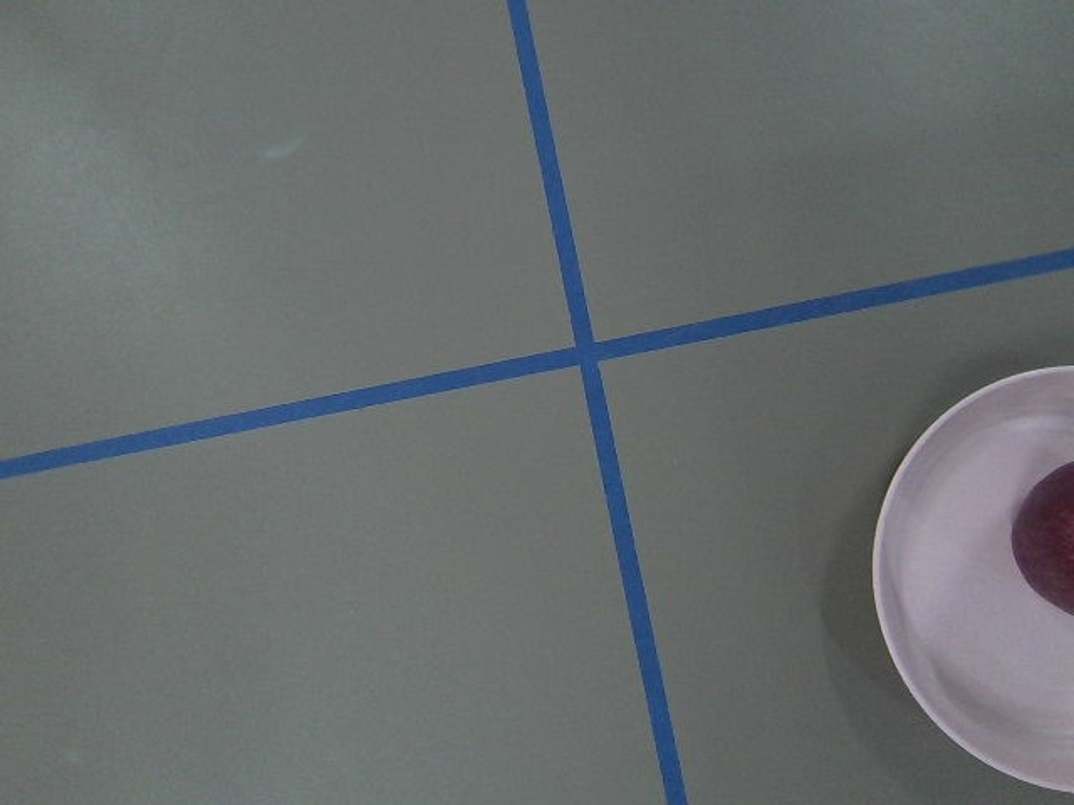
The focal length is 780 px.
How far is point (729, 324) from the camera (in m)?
0.411
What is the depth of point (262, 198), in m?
0.428
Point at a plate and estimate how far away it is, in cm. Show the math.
Location: (948, 579)
Opposite edges: (973, 393), (973, 755)
Size in pixels = 755 - 393 = 362 px
Physical size ≈ 17.0 cm
Distance = focal length * physical size / size in pixels = 780 * 17.0 / 362 = 36.6 cm
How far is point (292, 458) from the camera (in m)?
0.417
